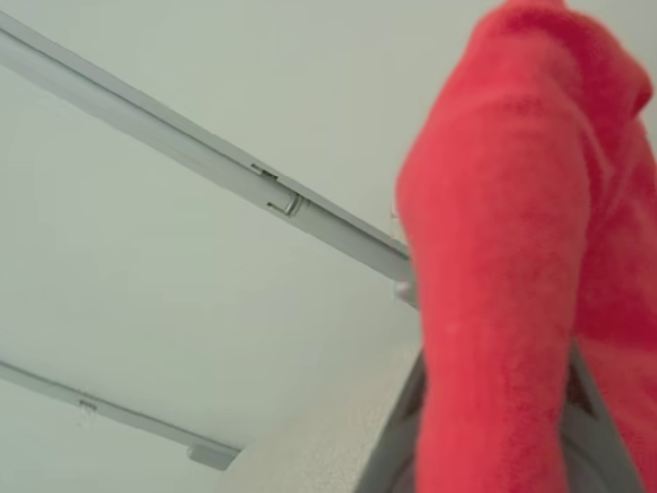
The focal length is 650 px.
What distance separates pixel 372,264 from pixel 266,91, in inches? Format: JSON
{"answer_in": 10.3}
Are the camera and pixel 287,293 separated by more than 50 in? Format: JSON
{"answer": false}
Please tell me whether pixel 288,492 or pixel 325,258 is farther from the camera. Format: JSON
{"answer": "pixel 325,258"}
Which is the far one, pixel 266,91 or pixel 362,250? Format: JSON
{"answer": "pixel 362,250"}
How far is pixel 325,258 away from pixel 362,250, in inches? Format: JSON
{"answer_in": 2.1}
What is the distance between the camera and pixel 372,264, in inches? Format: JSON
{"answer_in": 32.0}
